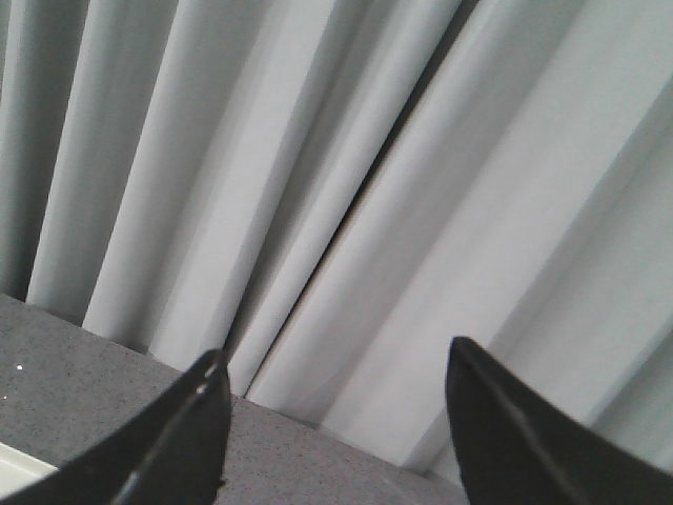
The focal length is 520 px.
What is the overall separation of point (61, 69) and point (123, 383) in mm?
381

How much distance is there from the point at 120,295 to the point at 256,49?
1.168 ft

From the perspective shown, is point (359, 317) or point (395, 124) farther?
point (359, 317)

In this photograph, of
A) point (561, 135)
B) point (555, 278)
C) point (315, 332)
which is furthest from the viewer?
point (315, 332)

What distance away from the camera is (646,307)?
0.585m

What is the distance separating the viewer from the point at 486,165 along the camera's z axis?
579 mm

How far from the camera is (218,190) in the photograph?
608mm

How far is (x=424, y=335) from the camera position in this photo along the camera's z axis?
0.657m

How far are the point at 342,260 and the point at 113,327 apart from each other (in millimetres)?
330

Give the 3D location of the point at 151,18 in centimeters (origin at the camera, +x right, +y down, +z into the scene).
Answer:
(-19.7, -24.1, 56.8)

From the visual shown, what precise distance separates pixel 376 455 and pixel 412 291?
0.789 feet

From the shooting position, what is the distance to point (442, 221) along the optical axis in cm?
61.5

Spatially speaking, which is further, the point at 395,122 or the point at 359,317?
the point at 359,317

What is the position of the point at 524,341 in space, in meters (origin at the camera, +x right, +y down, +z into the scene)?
(0.239, 0.126, 0.652)

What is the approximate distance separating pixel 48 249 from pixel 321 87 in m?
0.414

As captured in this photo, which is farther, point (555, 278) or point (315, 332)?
point (315, 332)

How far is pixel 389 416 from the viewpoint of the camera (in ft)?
2.312

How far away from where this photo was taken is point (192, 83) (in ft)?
1.843

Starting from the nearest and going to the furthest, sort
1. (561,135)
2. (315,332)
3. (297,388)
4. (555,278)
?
(561,135), (555,278), (315,332), (297,388)

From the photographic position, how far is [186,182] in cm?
62.5

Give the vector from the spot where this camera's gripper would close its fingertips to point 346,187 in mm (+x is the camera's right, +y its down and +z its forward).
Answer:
(12, -91, 461)

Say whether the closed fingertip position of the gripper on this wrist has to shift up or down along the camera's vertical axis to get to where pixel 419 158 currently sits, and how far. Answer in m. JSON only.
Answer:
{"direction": "up", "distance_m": 0.121}

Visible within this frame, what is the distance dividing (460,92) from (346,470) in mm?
477

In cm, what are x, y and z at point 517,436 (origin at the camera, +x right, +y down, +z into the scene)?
(2.7, 2.8, 7.5)

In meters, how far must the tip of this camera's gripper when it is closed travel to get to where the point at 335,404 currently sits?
0.657

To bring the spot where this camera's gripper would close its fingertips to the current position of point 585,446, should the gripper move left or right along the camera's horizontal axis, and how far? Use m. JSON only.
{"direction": "right", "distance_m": 0.031}

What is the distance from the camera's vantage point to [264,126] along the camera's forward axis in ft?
1.833
